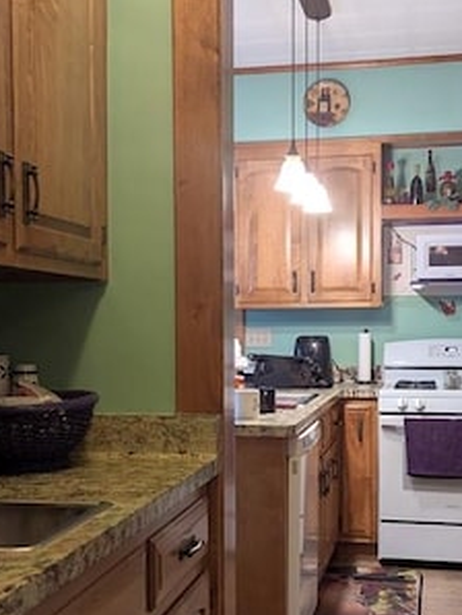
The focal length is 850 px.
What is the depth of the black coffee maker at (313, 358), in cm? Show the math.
Opposite edges: (322, 335), (322, 386)
True size ≈ 30.1 cm
Size in pixels = 386 − 335 = 51 px
Distance from the camera = focal length × true size / size in pixels = 850 × 30.1 / 51 = 501.7 cm
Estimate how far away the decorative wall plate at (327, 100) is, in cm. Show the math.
Opposite edges: (327, 78), (327, 128)
True size ≈ 28.9 cm
Size in pixels = 128 − 78 = 50 px
Distance from the camera = focal length × true size / size in pixels = 850 × 28.9 / 50 = 491.3 cm
